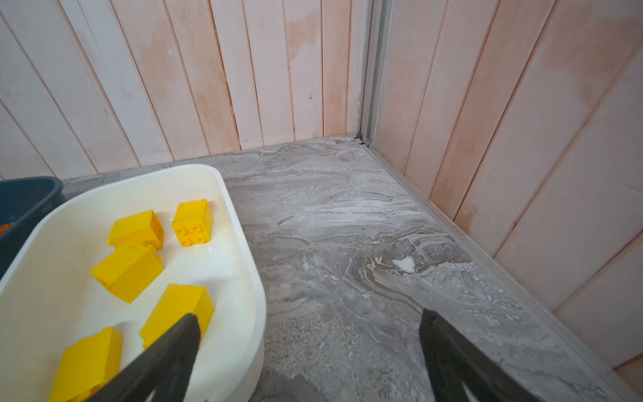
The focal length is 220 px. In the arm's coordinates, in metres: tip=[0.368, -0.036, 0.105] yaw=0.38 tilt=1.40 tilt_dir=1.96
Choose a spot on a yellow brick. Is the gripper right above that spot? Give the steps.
Yellow brick: at (184, 299)
Spot straight below the gripper: (313, 400)
Gap right in the image: about -0.098 m
Gap up in the image: about 0.052 m
Image right, in the arm's axes = (cos(yaw), sin(yaw)) = (cos(0.38), sin(0.38)) = (0.929, 0.371)
Image up, in the arm's axes = (-sin(yaw), cos(yaw)) = (-0.371, 0.929)
Move = gap right * image right + gap up * image up = -0.098 * (0.929, 0.371) + 0.052 * (-0.371, 0.929) = (-0.110, 0.012) m
Goal = tip + move = (0.368, -0.036) + (-0.110, 0.012) = (0.258, -0.024) m
Length of the move = sqrt((-0.110)^2 + 0.012^2) = 0.111 m
Lined up (within 0.02 m)? 0.111 >= 0.02, so no
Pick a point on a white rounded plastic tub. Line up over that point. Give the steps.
White rounded plastic tub: at (57, 306)
Spot straight below the gripper: (313, 400)
Gap right in the image: about -0.212 m
Gap up in the image: about 0.057 m
Image right, in the arm's axes = (cos(yaw), sin(yaw)) = (cos(0.38), sin(0.38)) = (0.929, 0.371)
Image up, in the arm's axes = (-sin(yaw), cos(yaw)) = (-0.371, 0.929)
Move = gap right * image right + gap up * image up = -0.212 * (0.929, 0.371) + 0.057 * (-0.371, 0.929) = (-0.218, -0.026) m
Goal = tip + move = (0.368, -0.036) + (-0.218, -0.026) = (0.150, -0.062) m
Length of the move = sqrt((-0.218)^2 + (-0.026)^2) = 0.220 m
Lined up already (within 0.02 m)? 0.220 >= 0.02, so no
